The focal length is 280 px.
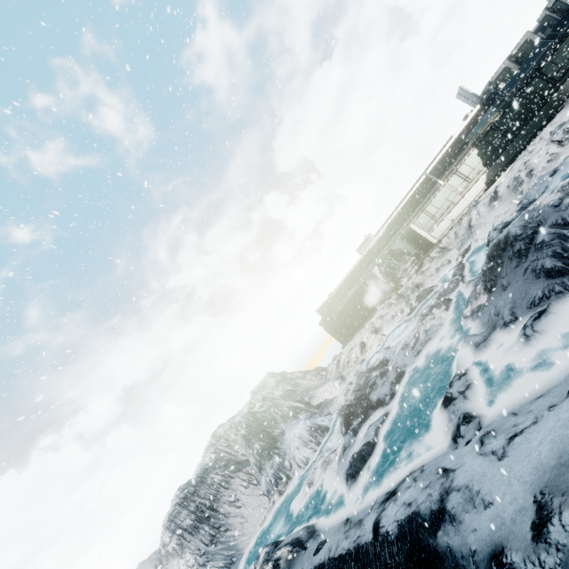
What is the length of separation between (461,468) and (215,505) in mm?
19518

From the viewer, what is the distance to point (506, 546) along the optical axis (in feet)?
14.7

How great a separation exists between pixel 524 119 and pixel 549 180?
346 inches

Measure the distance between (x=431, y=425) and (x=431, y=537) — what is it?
13.1 feet

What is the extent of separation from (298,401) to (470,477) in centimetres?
2028

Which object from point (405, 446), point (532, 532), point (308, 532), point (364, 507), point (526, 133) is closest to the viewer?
point (532, 532)

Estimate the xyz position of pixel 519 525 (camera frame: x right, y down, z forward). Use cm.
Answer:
(372, 381, 450)

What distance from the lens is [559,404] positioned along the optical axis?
5.47 m

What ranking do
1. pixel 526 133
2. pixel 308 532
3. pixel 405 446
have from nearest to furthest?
1. pixel 405 446
2. pixel 308 532
3. pixel 526 133

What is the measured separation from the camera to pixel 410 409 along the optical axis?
38.2 feet

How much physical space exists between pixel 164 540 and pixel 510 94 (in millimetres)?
37499

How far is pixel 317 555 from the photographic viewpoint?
9.15 m

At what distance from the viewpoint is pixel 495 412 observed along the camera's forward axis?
7.19 meters

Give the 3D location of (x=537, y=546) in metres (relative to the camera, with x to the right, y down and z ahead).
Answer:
(3.59, 3.72, 4.04)

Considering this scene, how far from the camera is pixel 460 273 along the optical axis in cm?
1694

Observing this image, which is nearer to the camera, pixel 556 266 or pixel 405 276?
pixel 556 266

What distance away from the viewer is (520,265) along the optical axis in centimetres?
976

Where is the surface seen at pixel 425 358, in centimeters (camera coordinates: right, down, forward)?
(658, 347, 1328)

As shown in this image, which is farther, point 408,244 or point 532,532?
point 408,244

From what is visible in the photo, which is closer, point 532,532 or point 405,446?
point 532,532

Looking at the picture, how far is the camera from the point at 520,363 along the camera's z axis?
7.81m

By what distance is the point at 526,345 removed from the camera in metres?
7.83

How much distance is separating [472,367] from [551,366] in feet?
8.79
